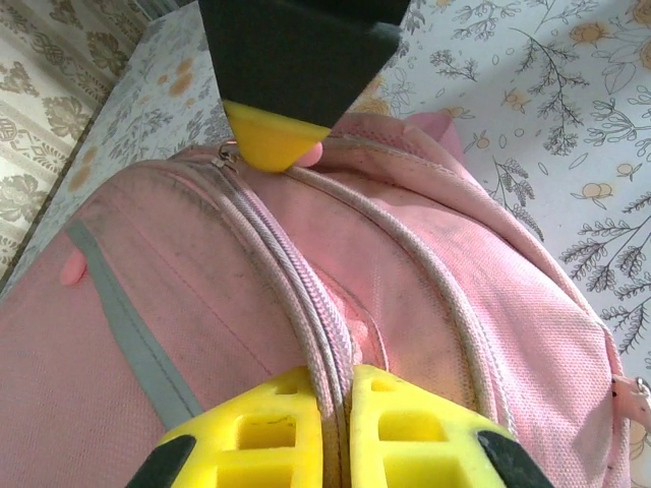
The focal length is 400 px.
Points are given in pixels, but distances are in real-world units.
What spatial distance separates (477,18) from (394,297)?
311mm

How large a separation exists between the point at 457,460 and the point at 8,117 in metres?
0.658

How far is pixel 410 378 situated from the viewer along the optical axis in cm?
9.6

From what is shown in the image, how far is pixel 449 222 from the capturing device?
139 millimetres

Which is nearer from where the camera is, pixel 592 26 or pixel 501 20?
pixel 592 26

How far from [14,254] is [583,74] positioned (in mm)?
633

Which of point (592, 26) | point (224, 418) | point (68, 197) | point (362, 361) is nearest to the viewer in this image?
point (224, 418)

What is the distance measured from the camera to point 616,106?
0.234 metres

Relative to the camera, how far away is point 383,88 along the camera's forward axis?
0.333 metres

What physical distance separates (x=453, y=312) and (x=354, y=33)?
0.078 meters

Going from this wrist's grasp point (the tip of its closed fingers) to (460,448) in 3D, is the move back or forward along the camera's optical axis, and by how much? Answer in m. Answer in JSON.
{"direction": "back", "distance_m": 0.034}

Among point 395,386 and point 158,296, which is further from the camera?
point 158,296

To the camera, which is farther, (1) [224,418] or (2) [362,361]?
(2) [362,361]

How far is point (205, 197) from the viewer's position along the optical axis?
0.145 meters

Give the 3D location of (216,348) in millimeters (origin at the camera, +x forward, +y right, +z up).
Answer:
(118, -34, -31)

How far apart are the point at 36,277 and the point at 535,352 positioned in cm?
21.1

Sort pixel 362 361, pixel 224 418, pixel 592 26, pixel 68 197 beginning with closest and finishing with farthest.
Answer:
pixel 224 418, pixel 362 361, pixel 592 26, pixel 68 197

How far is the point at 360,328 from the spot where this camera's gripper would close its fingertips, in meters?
0.017

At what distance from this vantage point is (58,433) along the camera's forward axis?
0.449 ft

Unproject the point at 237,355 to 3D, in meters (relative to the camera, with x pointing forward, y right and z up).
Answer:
(0.113, -0.026, -0.032)

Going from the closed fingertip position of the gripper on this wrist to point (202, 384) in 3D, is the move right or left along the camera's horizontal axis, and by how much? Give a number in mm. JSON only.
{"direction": "left", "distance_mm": 38}

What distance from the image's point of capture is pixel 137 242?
15.8 centimetres

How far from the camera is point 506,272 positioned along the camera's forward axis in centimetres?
12.0

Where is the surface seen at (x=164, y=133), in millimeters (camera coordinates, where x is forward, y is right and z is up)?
(469, -196, 132)

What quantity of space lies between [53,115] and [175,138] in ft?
0.821

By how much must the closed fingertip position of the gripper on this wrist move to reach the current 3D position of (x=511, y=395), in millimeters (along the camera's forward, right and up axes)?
(6, 44, -4)

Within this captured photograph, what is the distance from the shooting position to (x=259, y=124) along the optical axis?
0.125 m
